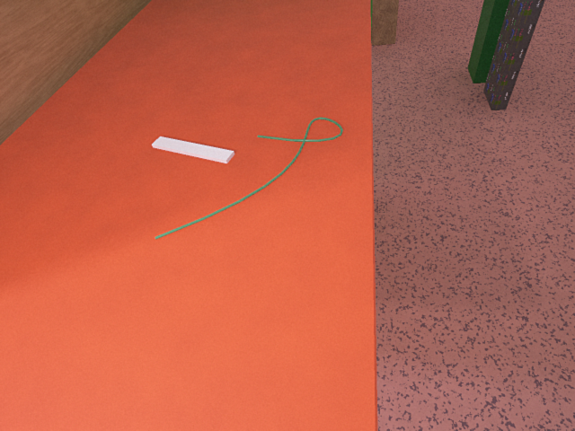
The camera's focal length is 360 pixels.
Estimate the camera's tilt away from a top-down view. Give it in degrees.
42
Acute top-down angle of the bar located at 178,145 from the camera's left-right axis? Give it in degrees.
25
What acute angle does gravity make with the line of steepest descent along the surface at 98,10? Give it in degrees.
0
